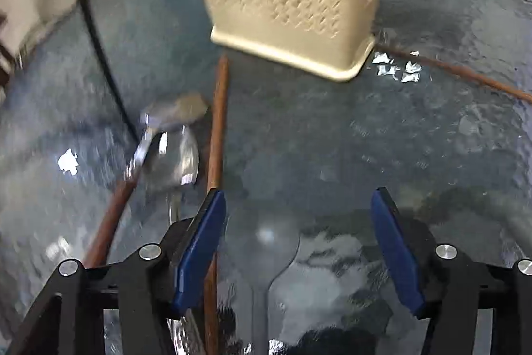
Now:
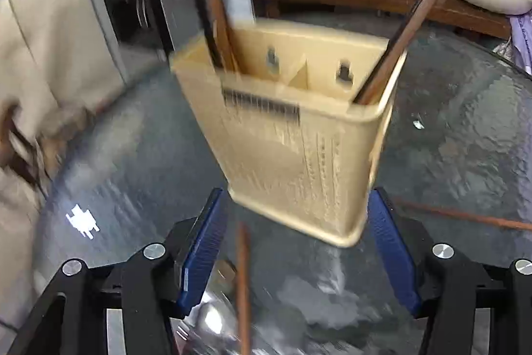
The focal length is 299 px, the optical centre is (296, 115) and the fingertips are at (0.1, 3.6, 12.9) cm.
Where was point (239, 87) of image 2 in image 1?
out of view
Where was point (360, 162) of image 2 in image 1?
out of view
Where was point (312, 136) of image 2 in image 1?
out of view
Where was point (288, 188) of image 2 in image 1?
out of view
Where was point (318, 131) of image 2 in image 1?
out of view
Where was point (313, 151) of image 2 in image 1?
out of view
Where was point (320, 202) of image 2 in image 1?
[314, 12]
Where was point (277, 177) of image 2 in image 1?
out of view
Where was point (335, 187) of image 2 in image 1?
out of view
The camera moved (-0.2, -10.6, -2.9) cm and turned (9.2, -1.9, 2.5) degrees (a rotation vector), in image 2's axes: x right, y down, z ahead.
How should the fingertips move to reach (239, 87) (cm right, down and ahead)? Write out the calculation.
Same point in image 1: out of view, so can't triangulate
Depth by eye ≈ 16.6 cm
Right of the camera = (x - centre x) × depth / focal length = (239 - 296) × 16.6 / 299 = -3.2 cm
Down from the camera = (y - centre y) × depth / focal length = (87 - 115) × 16.6 / 299 = -1.6 cm
From the fingertips = (right, down, depth) - fingertips = (-3.2, -1.6, 16.6) - (0.1, 3.6, 12.9) = (-3.3, -5.2, 3.7) cm
Between the fingers? no
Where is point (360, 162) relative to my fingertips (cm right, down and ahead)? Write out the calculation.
Same point in image 1: out of view, so can't triangulate
Depth by eye ≈ 16.3 cm
Right of the camera = (x - centre x) × depth / focal length = (360 - 296) × 16.3 / 299 = 3.5 cm
Down from the camera = (y - centre y) × depth / focal length = (162 - 115) × 16.3 / 299 = 2.6 cm
From the fingertips = (right, down, depth) - fingertips = (3.5, 2.6, 16.3) - (0.1, 3.6, 12.9) = (3.4, -1.0, 3.4) cm
Between the fingers? no
